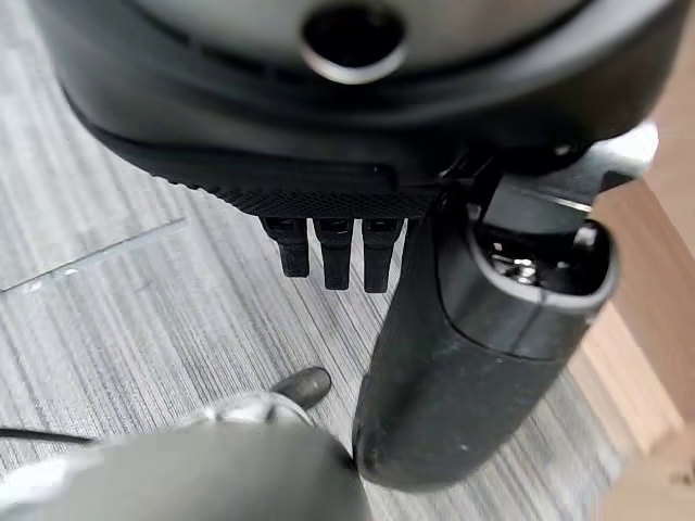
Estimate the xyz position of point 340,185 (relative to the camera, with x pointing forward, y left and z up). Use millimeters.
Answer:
(61, 4, 17)

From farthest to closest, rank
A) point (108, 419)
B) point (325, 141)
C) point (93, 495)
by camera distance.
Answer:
point (108, 419), point (93, 495), point (325, 141)

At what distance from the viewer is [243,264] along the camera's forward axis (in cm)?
50.6

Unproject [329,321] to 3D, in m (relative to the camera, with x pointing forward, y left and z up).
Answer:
(0.509, 0.051, -0.072)

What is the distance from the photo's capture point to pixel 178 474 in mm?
125

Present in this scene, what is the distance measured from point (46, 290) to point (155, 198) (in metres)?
0.194

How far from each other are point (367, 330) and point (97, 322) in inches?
15.17

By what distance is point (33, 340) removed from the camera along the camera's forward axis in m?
0.443

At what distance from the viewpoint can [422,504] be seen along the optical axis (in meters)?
0.489

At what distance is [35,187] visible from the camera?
47.7 centimetres

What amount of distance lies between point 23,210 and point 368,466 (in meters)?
0.645

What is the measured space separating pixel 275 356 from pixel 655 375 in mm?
567

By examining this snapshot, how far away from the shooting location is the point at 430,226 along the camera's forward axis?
0.059m

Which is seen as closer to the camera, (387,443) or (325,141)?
(325,141)

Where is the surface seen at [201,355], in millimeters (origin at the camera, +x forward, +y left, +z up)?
(473, 232, -115)

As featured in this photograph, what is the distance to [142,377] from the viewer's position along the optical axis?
0.456 m

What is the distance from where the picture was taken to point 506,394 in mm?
57

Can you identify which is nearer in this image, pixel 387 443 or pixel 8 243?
pixel 387 443

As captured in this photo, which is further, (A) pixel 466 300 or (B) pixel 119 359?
(B) pixel 119 359

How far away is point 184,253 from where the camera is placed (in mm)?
496

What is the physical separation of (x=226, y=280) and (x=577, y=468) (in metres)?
0.628

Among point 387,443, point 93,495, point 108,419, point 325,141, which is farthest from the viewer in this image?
point 108,419

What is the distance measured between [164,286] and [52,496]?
41.9 cm
